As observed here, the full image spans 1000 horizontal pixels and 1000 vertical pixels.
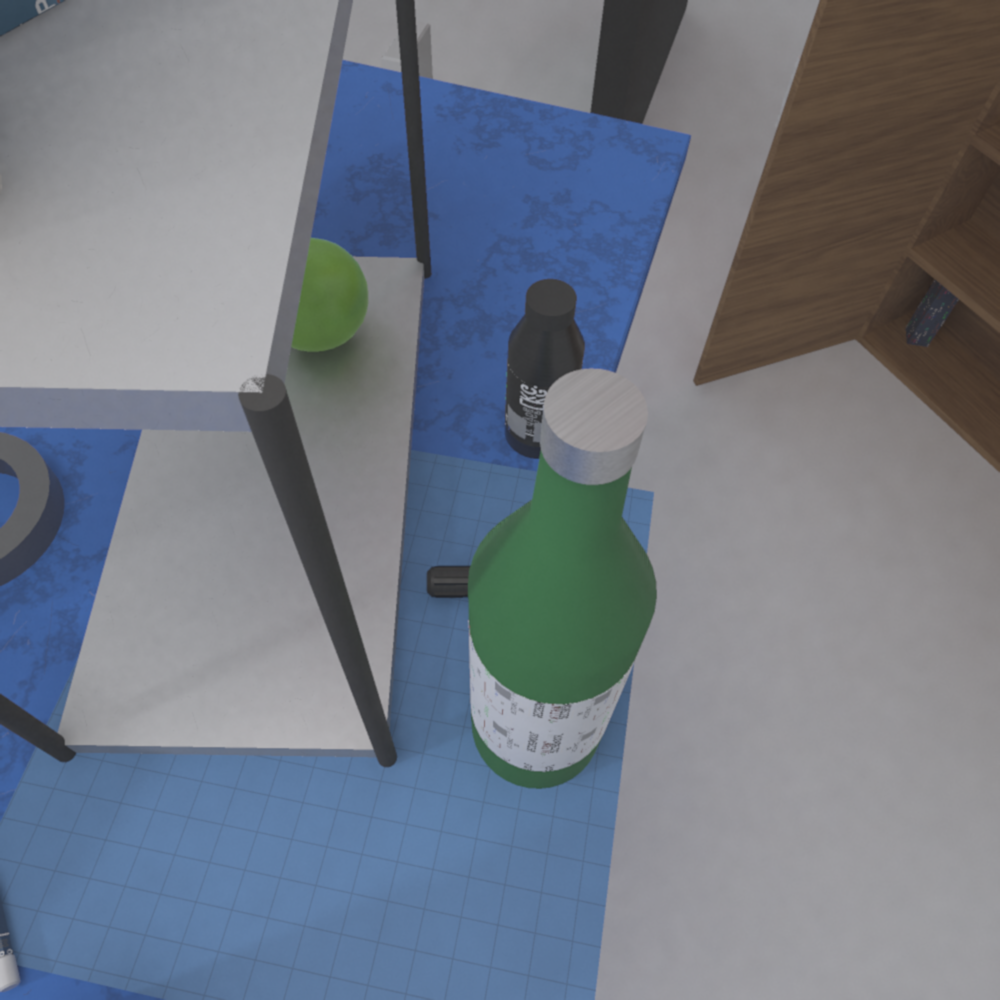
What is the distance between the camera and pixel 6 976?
42.3 cm

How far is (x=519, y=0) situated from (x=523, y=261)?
2.01m

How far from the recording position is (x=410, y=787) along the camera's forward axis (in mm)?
483

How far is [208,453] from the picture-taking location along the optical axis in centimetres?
57.8

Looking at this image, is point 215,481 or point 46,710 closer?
point 46,710

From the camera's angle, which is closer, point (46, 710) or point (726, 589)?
point (46, 710)

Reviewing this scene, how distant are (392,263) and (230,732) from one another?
37.7cm

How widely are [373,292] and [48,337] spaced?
459 millimetres

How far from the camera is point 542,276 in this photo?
696 mm

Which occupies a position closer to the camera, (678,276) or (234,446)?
(234,446)

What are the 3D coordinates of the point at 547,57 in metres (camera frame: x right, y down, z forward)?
(0.122, -1.136, 2.207)

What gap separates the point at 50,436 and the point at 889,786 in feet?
3.95

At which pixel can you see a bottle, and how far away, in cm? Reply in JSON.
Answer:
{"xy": [539, 360], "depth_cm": 51.9}

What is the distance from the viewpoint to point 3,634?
1.728ft

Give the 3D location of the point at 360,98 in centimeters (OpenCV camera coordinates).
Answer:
(-13.2, -38.0, 81.3)

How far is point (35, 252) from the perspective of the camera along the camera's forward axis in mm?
230

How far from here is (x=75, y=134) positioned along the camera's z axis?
0.841ft

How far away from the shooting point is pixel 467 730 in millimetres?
501
